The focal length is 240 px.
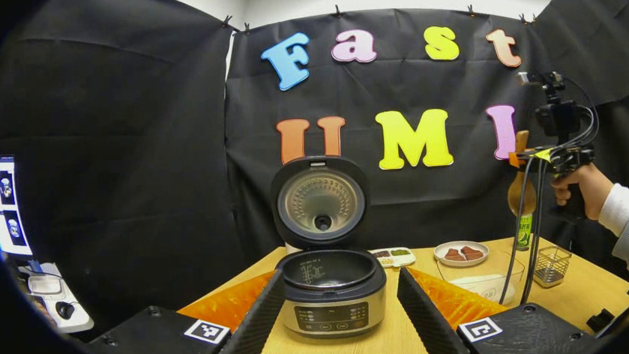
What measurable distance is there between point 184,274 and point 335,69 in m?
1.288

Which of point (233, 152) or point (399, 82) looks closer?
point (399, 82)

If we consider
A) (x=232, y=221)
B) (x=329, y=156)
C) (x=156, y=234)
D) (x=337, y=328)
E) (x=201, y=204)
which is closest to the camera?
(x=337, y=328)

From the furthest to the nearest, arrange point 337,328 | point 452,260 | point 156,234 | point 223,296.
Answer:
point 156,234 → point 452,260 → point 337,328 → point 223,296

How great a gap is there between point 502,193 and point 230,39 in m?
1.723

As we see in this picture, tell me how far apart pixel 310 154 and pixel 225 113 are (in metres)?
0.506

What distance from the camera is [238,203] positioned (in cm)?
113.0

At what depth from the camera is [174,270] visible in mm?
826

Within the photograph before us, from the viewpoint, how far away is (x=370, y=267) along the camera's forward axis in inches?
18.48

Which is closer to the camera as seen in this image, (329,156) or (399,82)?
(329,156)

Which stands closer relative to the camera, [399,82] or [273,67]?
[399,82]

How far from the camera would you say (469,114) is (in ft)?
3.001

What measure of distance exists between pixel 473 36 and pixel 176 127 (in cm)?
155.5

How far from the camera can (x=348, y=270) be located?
1.760 feet

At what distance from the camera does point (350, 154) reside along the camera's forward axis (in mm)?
1056

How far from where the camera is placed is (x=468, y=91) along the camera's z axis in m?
0.904

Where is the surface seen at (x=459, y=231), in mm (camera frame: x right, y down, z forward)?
(658, 297, 936)

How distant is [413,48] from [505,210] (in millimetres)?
1018

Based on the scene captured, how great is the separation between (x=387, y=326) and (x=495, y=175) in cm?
90.1

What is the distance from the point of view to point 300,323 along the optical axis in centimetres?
35.7

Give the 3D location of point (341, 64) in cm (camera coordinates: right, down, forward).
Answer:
(11.7, -62.3, 105.2)

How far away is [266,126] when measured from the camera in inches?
43.91

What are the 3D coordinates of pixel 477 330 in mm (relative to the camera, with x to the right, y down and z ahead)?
(59, 69, 57)
